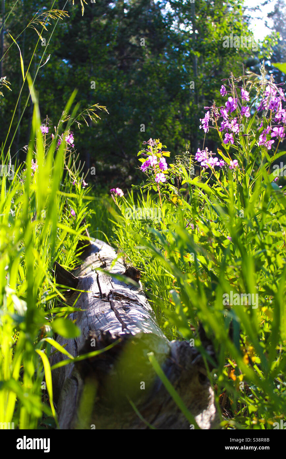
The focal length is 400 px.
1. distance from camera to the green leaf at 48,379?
Approx. 61.2 cm.
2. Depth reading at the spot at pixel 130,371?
Approx. 66.6 cm.
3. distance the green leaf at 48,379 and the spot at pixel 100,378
Approx. 9.1 cm.
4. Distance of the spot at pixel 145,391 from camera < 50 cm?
No.
